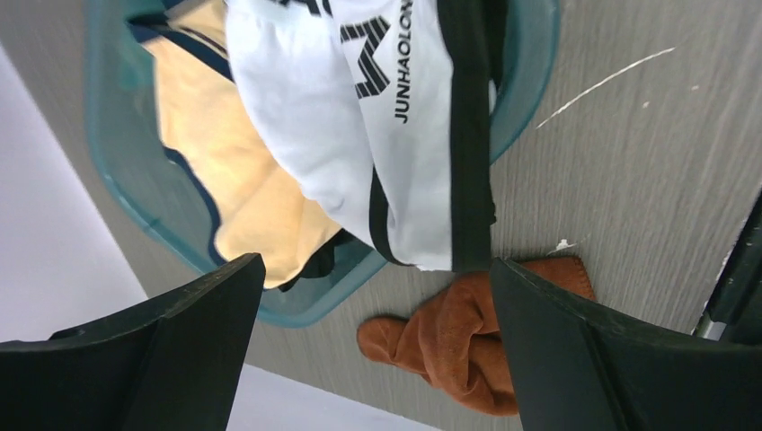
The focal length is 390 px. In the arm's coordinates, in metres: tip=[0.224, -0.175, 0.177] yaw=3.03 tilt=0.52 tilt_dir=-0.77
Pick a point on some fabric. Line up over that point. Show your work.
Fabric: at (443, 345)
Going straight down, the gripper lands at: (405, 221)
Gap right in the picture ≈ 0.009 m
Gap up in the picture ≈ -0.170 m
Picture right, in the arm's axes = (cos(yaw), sin(yaw)) = (cos(3.03), sin(3.03)) = (-0.994, 0.111)
Picture up, in the arm's axes = (-sin(yaw), cos(yaw)) = (-0.111, -0.994)
Move = gap right × picture right + gap up × picture up = 0.009 × (-0.994, 0.111) + (-0.170) × (-0.111, -0.994) = (0.010, 0.170) m
Target = tip + move = (0.224, -0.175) + (0.010, 0.170) = (0.234, -0.005) m
Distance to move = √(0.010² + 0.170²) = 0.170 m
Already lined up (within 0.02 m)? 0.170 ≥ 0.02, so no
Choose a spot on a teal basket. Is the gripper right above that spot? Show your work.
Teal basket: at (149, 184)
Going straight down, the gripper lands at: (405, 221)
Gap right in the picture ≈ -0.283 m
Gap up in the picture ≈ -0.074 m, after correcting for the viewing angle (in raw pixels, the point is above the landing spot)
Picture right, in the arm's axes = (cos(yaw), sin(yaw)) = (cos(3.03), sin(3.03)) = (-0.994, 0.111)
Picture up, in the arm's axes = (-sin(yaw), cos(yaw)) = (-0.111, -0.994)
Move = gap right × picture right + gap up × picture up = -0.283 × (-0.994, 0.111) + (-0.074) × (-0.111, -0.994) = (0.290, 0.042) m
Target = tip + move = (0.224, -0.175) + (0.290, 0.042) = (0.514, -0.133) m
Distance to move = √(0.290² + 0.042²) = 0.293 m
Lined up (within 0.02 m)? 0.293 ≥ 0.02, so no
